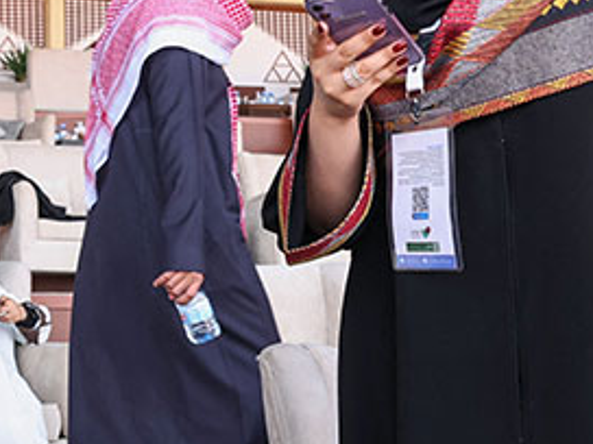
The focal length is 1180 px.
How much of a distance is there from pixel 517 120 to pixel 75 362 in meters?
1.31

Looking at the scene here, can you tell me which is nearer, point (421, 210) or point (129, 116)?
point (421, 210)

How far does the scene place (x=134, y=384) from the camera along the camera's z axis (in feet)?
7.10

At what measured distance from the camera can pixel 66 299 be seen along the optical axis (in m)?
3.99

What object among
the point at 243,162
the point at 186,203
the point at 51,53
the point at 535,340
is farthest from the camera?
the point at 51,53

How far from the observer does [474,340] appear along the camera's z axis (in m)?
1.08

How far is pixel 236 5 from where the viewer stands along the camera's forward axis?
2349mm

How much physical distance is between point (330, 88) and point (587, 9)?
228mm

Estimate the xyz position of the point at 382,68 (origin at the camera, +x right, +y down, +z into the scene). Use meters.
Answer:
(0.07, -0.14, 1.06)

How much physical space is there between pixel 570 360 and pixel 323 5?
1.19 feet

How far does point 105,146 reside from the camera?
7.50 ft

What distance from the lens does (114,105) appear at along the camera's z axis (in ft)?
7.47

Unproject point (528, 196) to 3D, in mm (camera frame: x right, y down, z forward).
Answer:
(200, -22, 1090)

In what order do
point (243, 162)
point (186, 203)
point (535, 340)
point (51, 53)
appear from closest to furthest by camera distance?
point (535, 340) < point (186, 203) < point (243, 162) < point (51, 53)

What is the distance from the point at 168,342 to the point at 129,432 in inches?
7.0

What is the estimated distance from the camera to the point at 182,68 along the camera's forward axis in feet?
7.20

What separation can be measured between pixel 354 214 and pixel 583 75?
0.82 feet

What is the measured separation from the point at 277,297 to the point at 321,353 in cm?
158

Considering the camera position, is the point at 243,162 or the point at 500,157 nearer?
the point at 500,157

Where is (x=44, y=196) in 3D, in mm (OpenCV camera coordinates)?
(-1114, -111, 5171)

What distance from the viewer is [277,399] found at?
5.67 feet

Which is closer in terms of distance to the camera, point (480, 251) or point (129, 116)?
point (480, 251)

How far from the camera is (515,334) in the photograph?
3.54ft
